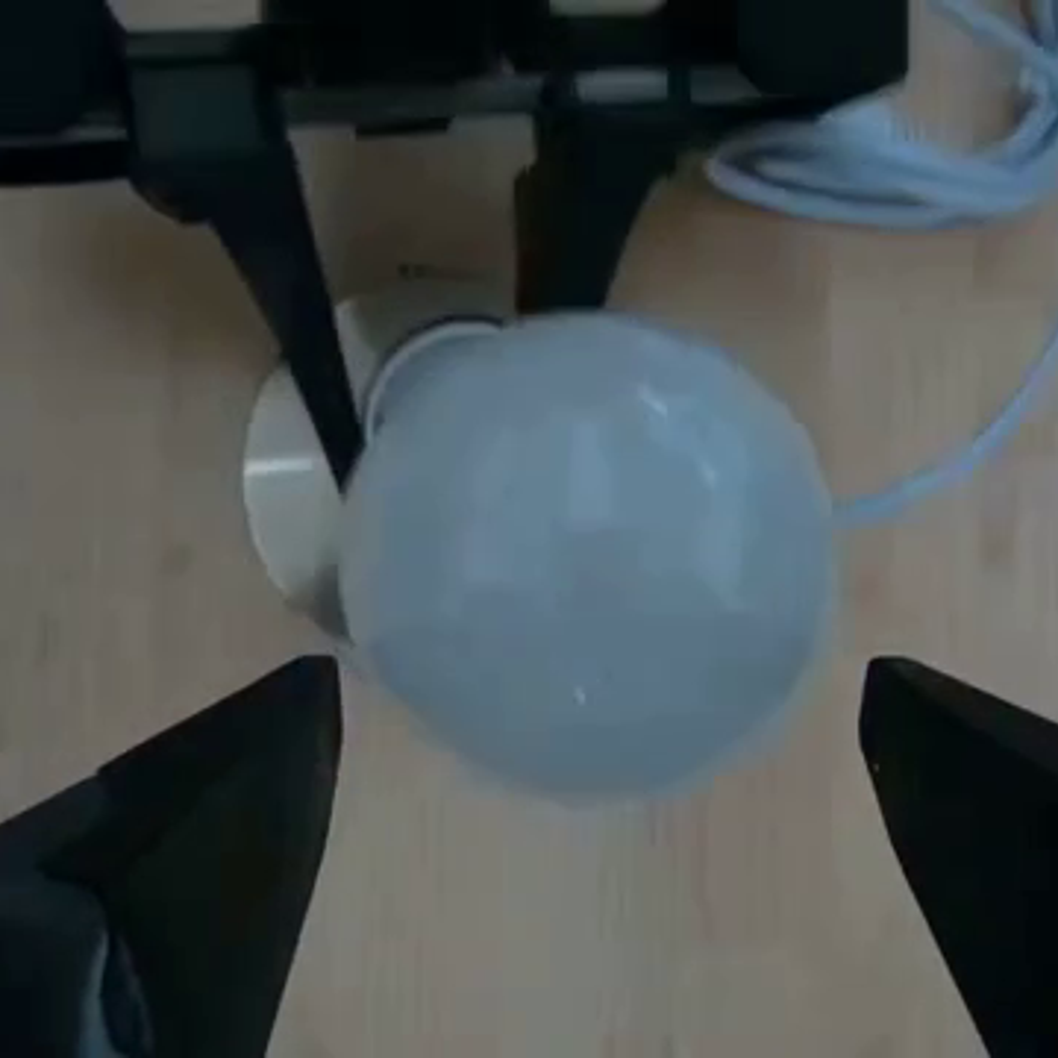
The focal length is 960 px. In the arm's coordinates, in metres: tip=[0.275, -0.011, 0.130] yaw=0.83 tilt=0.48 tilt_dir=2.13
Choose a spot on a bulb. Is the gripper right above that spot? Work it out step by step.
Bulb: at (589, 559)
Spot straight below the gripper: (602, 696)
Error right in the picture ≈ -0.003 m
Error up in the picture ≈ 0.015 m
Picture right, in the arm's axes = (cos(yaw), sin(yaw)) = (cos(0.83), sin(0.83)) = (0.675, 0.738)
Picture up, in the arm's axes = (-sin(yaw), cos(yaw)) = (-0.738, 0.675)
Move = error right · picture right + error up · picture up = -0.003 · (0.675, 0.738) + 0.015 · (-0.738, 0.675) = (-0.013, 0.008) m
Goal = tip + move = (0.275, -0.011) + (-0.013, 0.008) = (0.262, -0.003) m
Length of the move = √((-0.013)² + 0.008²) = 0.015 m
Lined up (within 0.02 m)? 0.015 < 0.02, so yes
